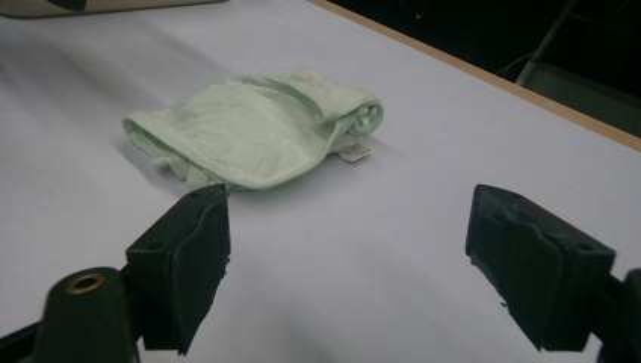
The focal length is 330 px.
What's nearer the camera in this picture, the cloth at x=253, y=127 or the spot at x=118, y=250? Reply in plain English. Of the cloth at x=253, y=127 and the spot at x=118, y=250, the lower depth value goes to the spot at x=118, y=250.
